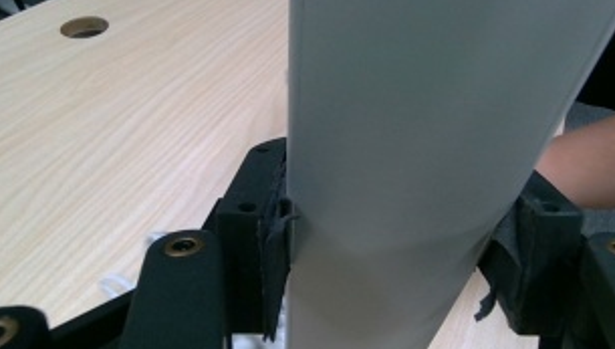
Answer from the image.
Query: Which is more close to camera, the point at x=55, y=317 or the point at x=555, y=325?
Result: The point at x=555, y=325.
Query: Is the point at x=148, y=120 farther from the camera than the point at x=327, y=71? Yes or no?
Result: Yes.
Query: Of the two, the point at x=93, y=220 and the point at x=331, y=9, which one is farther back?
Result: The point at x=93, y=220.
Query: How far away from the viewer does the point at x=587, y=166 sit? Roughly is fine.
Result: 262 millimetres.
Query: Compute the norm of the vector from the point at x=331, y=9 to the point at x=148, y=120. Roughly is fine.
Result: 369 millimetres.
